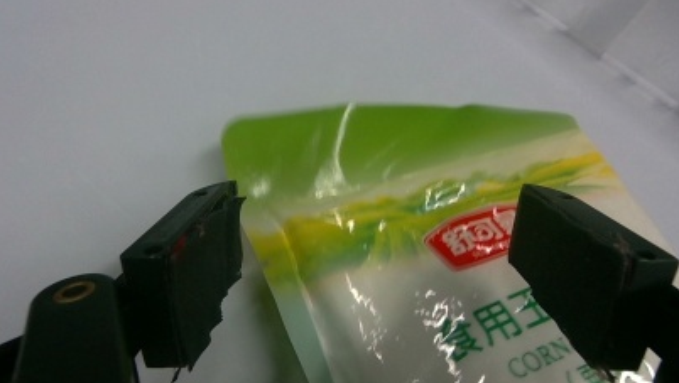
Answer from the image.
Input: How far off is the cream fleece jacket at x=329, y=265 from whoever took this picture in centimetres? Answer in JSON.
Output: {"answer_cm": null}
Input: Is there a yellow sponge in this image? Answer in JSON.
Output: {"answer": false}
Input: Give the pixel coordinates of the bag. Answer in JSON.
Output: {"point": [389, 243]}
Input: Let me know how far beyond the surface at x=233, y=206 the surface at x=249, y=21 sits along the viewing direction. [centimetres] Answer in JSON.
Output: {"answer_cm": 9.5}
